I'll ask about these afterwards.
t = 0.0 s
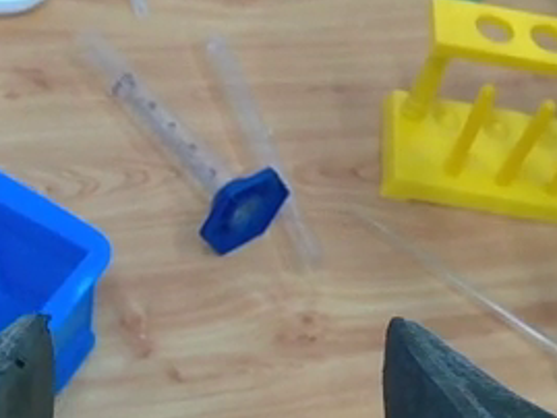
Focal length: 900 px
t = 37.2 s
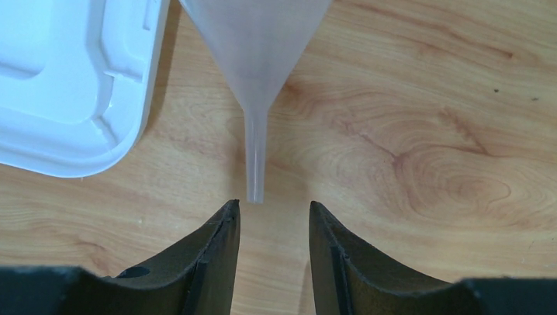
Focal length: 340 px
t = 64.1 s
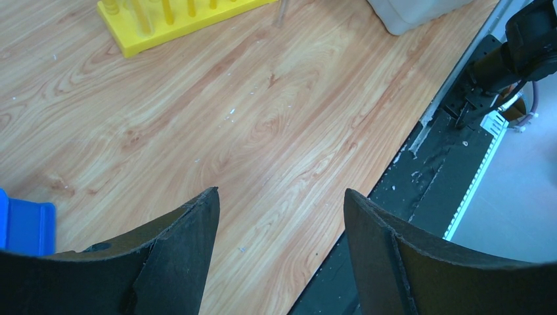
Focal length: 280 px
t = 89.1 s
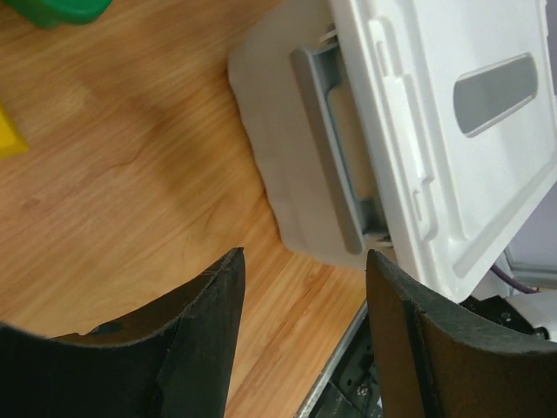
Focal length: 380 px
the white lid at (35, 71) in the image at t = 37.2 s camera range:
136 millimetres
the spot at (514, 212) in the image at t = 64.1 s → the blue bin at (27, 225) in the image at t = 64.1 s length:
612 millimetres
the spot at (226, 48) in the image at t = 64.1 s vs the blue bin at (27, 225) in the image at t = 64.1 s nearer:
the blue bin at (27, 225) in the image at t = 64.1 s
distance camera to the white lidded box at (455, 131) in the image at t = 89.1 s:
207 millimetres
